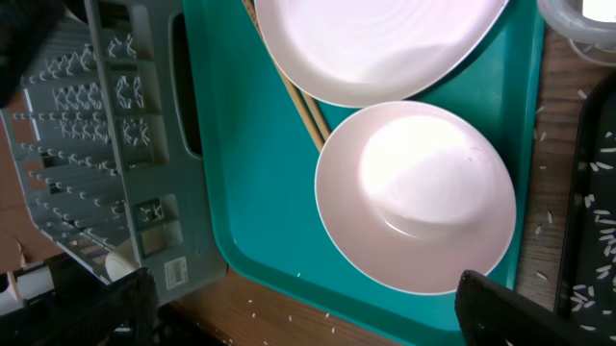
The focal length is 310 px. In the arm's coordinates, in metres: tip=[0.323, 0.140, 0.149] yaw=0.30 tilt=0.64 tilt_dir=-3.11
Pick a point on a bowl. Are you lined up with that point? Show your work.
Bowl: pixel (414, 186)
Going straight down, the gripper lands at: (436, 176)
Error right in the picture ≈ -0.015 m
Error up in the picture ≈ -0.010 m
Picture right, in the arm's axes = (cos(yaw), sin(yaw)) = (cos(0.30), sin(0.30)) = (0.955, 0.296)
Picture up, in the arm's axes = (-sin(yaw), cos(yaw)) = (-0.296, 0.955)
Move = error right × picture right + error up × picture up = -0.015 × (0.955, 0.296) + (-0.010) × (-0.296, 0.955) = (-0.011, -0.014) m
New position = tip + move = (0.323, 0.140) + (-0.011, -0.014) = (0.312, 0.126) m
Length of the move = √((-0.011)² + (-0.014)²) = 0.018 m
Lined up (within 0.02 m)? 0.018 < 0.02, so yes
